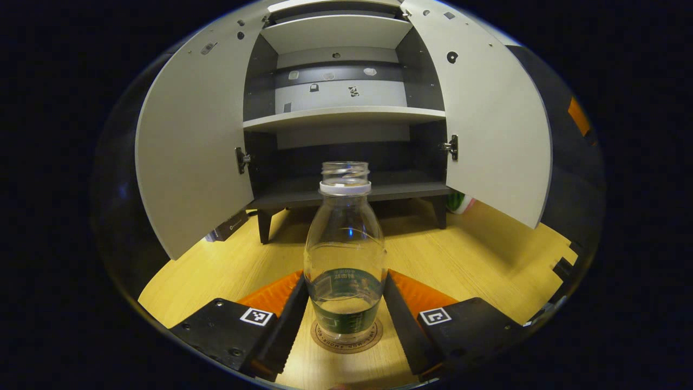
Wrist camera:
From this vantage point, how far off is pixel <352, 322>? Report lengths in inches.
About 3.9 inches.
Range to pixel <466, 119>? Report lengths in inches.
Approximately 9.6 inches.
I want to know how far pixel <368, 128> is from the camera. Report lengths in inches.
It's 20.8 inches away.
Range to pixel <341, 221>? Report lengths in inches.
Looks like 4.0 inches.
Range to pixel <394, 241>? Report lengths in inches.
Maybe 14.8 inches.
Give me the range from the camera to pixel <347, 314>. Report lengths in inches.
I'd estimate 3.8 inches.
